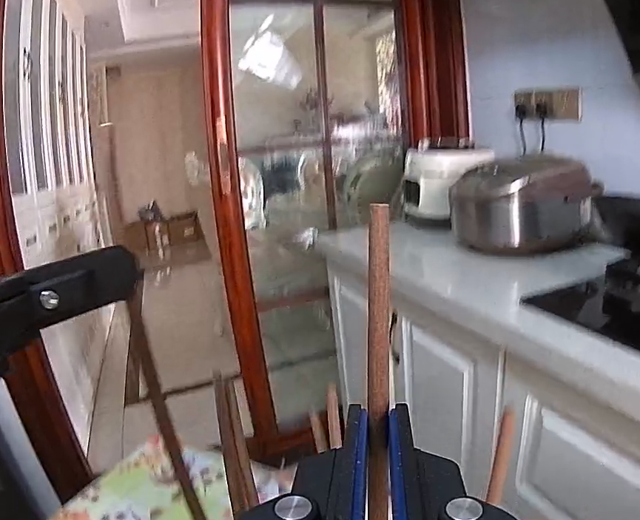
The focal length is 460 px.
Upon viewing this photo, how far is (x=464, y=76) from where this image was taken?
144.4 centimetres

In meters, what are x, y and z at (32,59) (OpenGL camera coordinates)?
(-1.305, 0.918, -1.606)

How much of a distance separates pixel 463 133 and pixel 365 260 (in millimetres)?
718

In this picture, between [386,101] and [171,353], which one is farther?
[171,353]

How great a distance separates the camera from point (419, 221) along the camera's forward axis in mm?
1296

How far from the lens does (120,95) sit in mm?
5094

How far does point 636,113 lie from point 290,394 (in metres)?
1.412

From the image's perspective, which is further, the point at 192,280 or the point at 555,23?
the point at 192,280

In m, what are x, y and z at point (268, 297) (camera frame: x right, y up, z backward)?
(-0.169, -0.122, -1.501)

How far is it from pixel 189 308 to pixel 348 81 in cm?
241.3

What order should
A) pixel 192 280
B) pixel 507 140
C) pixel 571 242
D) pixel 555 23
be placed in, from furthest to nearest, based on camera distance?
pixel 192 280 → pixel 507 140 → pixel 555 23 → pixel 571 242

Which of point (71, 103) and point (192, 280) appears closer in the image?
point (71, 103)

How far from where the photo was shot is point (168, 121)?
5.401m

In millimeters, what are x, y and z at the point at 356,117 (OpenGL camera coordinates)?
(117, 487, -1510)

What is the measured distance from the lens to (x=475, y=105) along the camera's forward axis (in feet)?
4.706

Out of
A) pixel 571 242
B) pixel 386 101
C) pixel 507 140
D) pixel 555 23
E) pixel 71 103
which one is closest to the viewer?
pixel 571 242

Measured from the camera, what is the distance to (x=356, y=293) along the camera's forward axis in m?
1.166

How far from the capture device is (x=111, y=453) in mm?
1661

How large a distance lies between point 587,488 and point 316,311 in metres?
1.160

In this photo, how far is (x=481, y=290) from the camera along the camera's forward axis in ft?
2.484

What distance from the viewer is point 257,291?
4.862ft

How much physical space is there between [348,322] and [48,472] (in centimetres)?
112.5

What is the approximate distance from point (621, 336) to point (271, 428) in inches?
50.79
